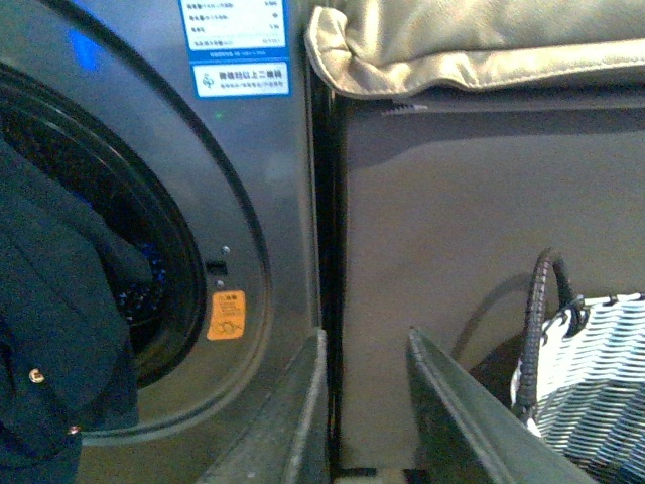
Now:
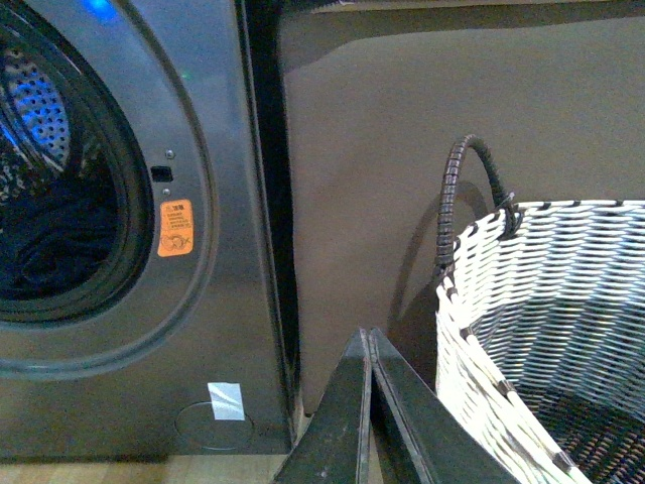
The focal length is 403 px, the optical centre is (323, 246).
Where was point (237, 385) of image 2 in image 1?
hidden
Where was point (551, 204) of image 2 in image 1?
[617, 298]
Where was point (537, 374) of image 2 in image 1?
[583, 446]
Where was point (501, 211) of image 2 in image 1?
[567, 312]
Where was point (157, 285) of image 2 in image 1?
[204, 364]
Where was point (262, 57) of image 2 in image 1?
[325, 155]
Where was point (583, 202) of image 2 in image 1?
out of view
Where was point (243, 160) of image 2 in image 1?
[302, 258]
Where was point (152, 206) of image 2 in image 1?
[204, 295]
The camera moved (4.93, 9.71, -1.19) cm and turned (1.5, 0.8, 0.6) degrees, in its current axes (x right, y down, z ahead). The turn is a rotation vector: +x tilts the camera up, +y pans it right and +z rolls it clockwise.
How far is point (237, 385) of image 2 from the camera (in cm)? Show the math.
Match in image 1: hidden, so can't triangulate
Depth ~ 50.8 cm
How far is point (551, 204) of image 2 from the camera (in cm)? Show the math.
Match in image 1: (617, 298)
Lens distortion: small
Corrected for the turn = (617, 298) rotated by (-1.5, -0.8, -0.6) degrees = (610, 305)
Disparity in y = 305 - 204 = 101 px
Pixels from centre = 305 - 246 = 59 px
Depth = (focal length * move down - pixels from centre * move ahead) / disparity = (403 * 9.71 - 59 * (-1.19)) / 101 = (3913.13 - (-70.21)) / 101 = 3983.34 / 101 = 39.4 cm
